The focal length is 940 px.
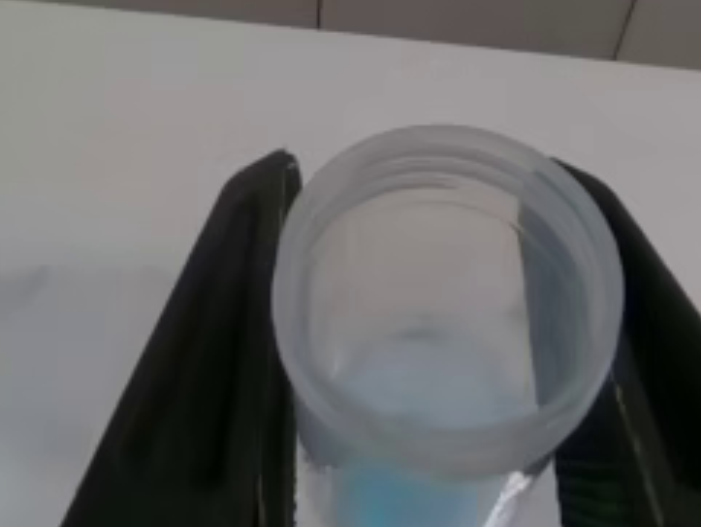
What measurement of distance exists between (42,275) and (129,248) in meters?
0.027

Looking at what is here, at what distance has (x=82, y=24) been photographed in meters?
0.358

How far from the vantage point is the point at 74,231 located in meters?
0.294

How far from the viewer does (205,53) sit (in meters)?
0.350

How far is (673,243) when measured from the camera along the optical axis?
301 millimetres

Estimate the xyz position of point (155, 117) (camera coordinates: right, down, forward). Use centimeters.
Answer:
(-6.9, -5.1, 32.7)

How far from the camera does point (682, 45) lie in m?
1.147

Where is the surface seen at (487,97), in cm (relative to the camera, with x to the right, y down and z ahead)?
(4.9, -6.0, 33.9)

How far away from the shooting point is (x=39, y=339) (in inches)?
10.63

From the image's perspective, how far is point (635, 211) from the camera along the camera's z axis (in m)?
0.308

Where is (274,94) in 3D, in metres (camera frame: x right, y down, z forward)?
(-0.027, -0.061, 0.337)

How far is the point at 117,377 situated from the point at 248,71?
134 millimetres

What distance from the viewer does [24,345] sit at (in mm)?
268

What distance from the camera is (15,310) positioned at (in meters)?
0.275
